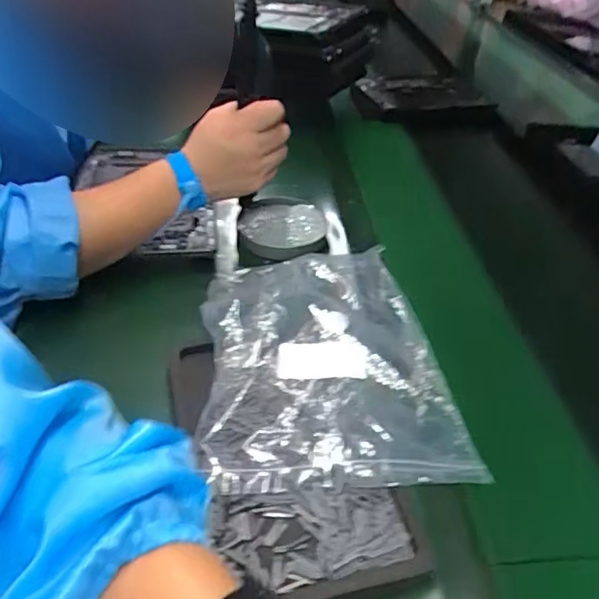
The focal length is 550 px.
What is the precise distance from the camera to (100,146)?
0.763m

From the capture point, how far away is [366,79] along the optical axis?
988 mm

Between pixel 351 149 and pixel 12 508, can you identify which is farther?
pixel 351 149

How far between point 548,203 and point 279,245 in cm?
48.7

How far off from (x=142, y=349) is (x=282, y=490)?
0.214m

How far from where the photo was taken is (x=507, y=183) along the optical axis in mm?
1047

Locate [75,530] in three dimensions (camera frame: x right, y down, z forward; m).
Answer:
(-0.097, 0.100, 0.240)

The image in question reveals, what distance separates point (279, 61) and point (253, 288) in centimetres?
46.5

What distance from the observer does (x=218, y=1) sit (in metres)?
0.713

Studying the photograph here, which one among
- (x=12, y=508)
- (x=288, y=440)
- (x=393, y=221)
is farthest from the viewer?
(x=393, y=221)

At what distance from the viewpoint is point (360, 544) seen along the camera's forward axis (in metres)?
0.374

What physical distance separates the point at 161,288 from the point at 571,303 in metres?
0.772

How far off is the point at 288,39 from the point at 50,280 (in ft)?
1.594

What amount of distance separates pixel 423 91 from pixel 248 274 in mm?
682

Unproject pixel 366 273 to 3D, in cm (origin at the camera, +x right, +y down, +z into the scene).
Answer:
(7.2, -2.8, 59.5)

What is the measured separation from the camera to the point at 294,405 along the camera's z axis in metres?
0.453

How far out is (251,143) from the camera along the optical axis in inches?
21.93

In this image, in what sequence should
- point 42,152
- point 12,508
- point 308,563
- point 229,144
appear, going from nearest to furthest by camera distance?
point 12,508 → point 308,563 → point 229,144 → point 42,152

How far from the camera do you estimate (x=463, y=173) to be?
1.070 meters

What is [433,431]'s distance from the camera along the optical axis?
45.2 centimetres

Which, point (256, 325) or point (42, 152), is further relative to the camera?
point (42, 152)

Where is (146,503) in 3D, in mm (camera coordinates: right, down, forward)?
(-71, 94, 255)

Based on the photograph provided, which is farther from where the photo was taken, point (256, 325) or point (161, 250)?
point (161, 250)
